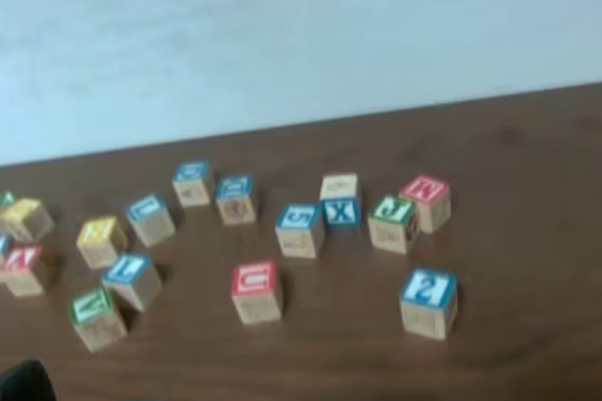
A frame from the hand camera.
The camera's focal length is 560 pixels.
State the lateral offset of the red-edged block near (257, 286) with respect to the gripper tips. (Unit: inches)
left by 1.8 inches
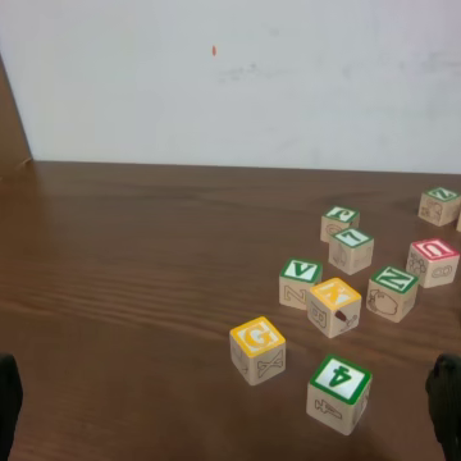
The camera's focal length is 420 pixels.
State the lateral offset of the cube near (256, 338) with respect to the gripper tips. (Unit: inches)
right by 1.0 inches
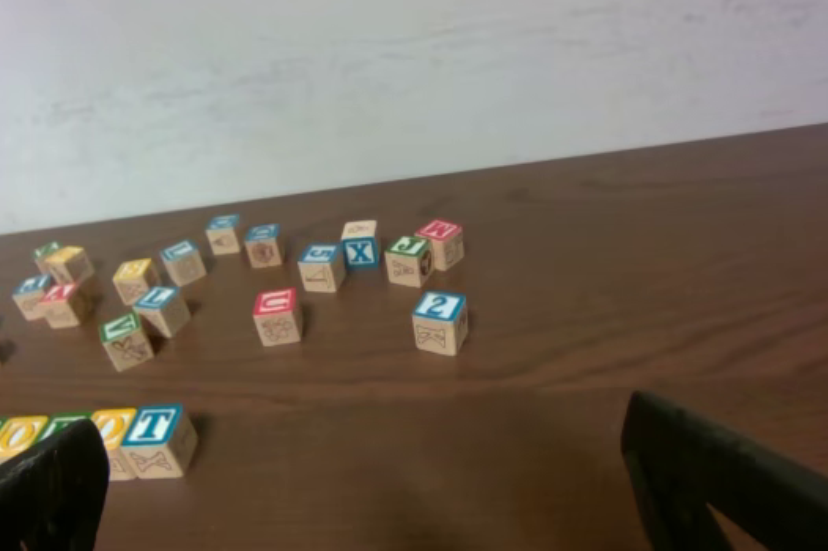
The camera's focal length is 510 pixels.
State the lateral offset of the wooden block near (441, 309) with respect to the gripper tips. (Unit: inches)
right by 2.4 inches
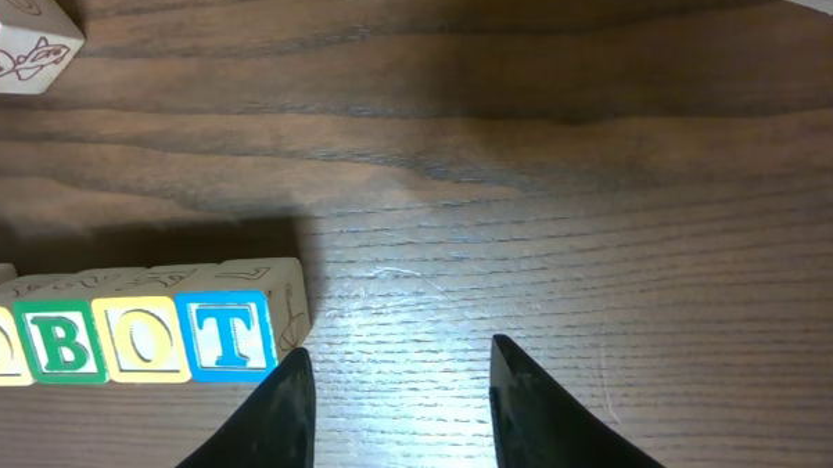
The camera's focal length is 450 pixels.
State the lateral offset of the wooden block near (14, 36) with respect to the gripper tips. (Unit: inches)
left by 4.3 inches
